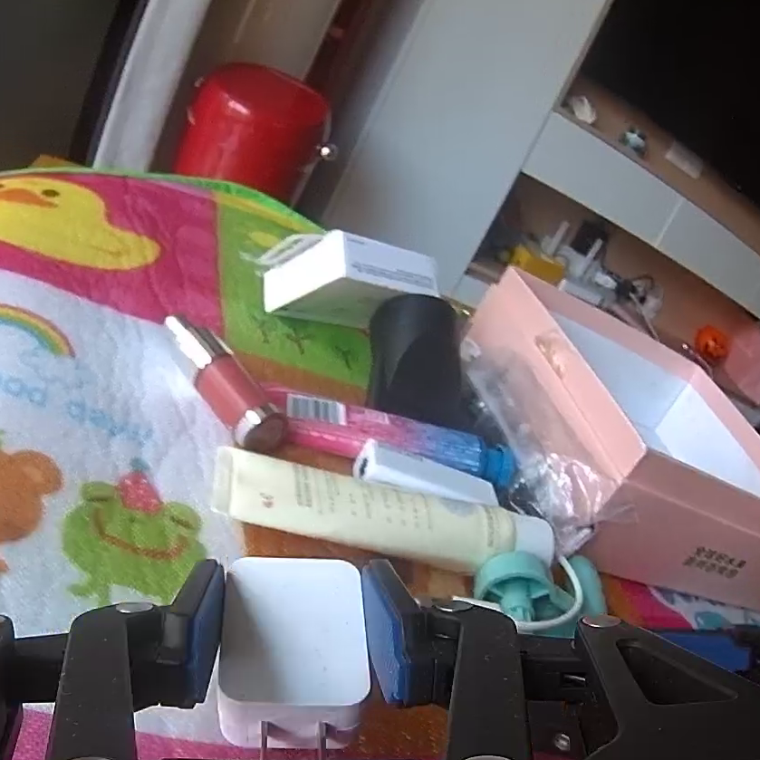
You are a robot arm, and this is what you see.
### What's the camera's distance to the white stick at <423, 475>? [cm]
Maybe 25.7 cm.

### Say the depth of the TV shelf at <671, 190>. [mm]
About 1761 mm from the camera.

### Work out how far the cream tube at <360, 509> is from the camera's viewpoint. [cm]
That's 22.9 cm.

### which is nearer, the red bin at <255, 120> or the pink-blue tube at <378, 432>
The pink-blue tube is the nearer one.

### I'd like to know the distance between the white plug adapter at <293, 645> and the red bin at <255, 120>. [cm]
Straight line: 107.6 cm.

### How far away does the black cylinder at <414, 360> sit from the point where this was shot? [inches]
About 12.7 in from the camera.

